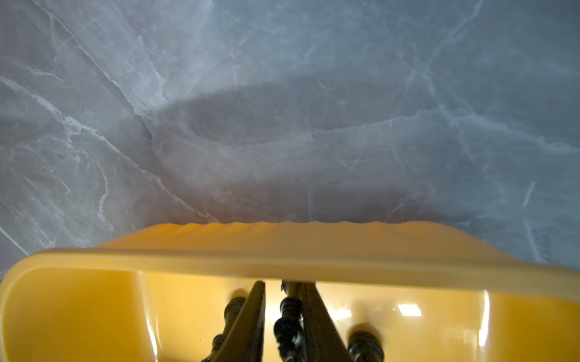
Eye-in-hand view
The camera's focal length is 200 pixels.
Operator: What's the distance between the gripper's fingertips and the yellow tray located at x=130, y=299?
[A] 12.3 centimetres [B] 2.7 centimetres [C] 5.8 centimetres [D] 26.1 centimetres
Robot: A
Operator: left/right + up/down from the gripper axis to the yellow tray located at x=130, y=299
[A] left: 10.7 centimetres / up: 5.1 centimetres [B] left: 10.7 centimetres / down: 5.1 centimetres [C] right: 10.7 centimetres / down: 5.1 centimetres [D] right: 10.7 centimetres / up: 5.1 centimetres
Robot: B
